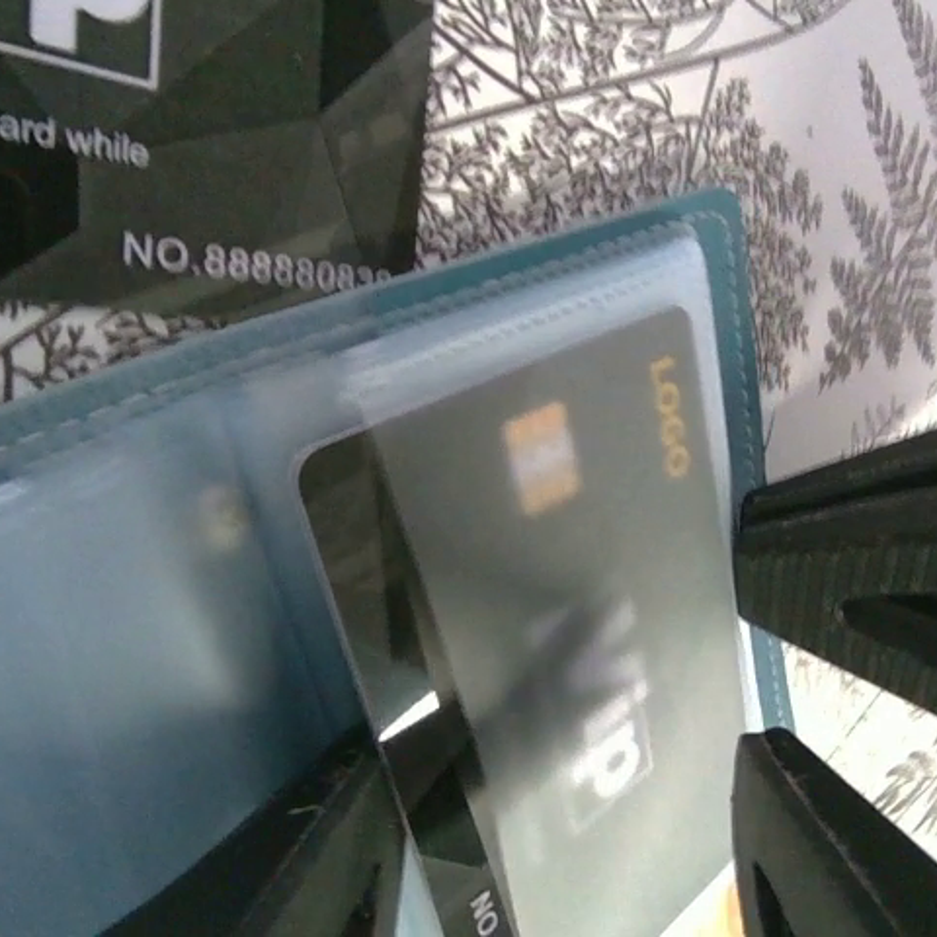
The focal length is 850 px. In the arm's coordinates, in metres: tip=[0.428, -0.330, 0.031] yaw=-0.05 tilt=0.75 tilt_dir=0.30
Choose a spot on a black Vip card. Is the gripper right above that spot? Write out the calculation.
Black Vip card: at (520, 512)
Where the gripper would land: (538, 751)
Offset right in the picture ≈ 0.000 m
Offset up in the picture ≈ 0.029 m
Picture right, in the arm's axes = (cos(yaw), sin(yaw)) = (cos(-0.05), sin(-0.05)) = (0.999, -0.050)
Picture up, in the arm's axes = (-sin(yaw), cos(yaw)) = (0.050, 0.999)
Move = offset right * picture right + offset up * picture up = 0.000 * (0.999, -0.050) + 0.029 * (0.050, 0.999) = (0.001, 0.029) m
New position = tip + move = (0.428, -0.330) + (0.001, 0.029) = (0.429, -0.301) m
Distance to move = sqrt(0.001^2 + 0.029^2) = 0.029 m
Lined up (within 0.02 m)? 0.029 >= 0.02, so no
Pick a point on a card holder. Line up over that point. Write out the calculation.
Card holder: at (43, 674)
Where the gripper would land: (538, 751)
Offset right in the picture ≈ -0.047 m
Offset up in the picture ≈ 0.022 m
Picture right, in the arm's axes = (cos(yaw), sin(yaw)) = (cos(-0.05), sin(-0.05)) = (0.999, -0.050)
Picture up, in the arm's axes = (-sin(yaw), cos(yaw)) = (0.050, 0.999)
Move = offset right * picture right + offset up * picture up = -0.047 * (0.999, -0.050) + 0.022 * (0.050, 0.999) = (-0.046, 0.024) m
New position = tip + move = (0.428, -0.330) + (-0.046, 0.024) = (0.382, -0.306) m
Distance to move = sqrt((-0.046)^2 + 0.024^2) = 0.052 m
Lined up before the move (within 0.02 m)? 0.052 >= 0.02, so no
